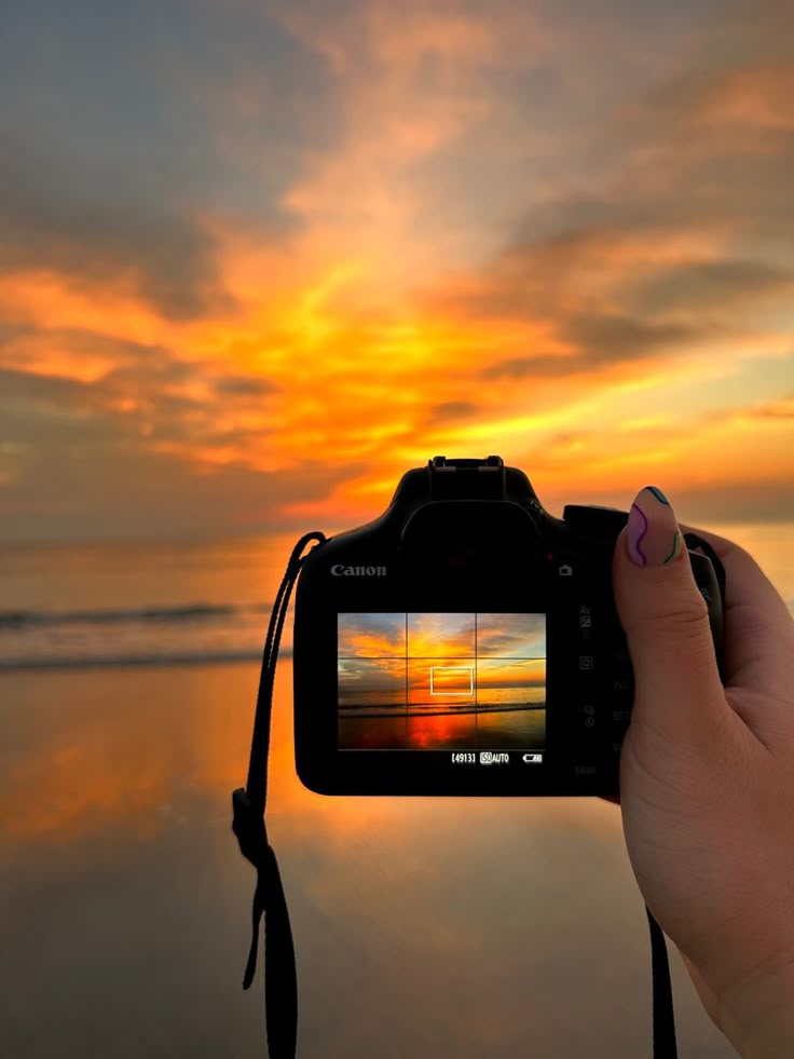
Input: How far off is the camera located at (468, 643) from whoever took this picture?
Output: 36 centimetres.
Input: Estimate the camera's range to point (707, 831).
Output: 35 centimetres.
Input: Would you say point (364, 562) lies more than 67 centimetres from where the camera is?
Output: No.
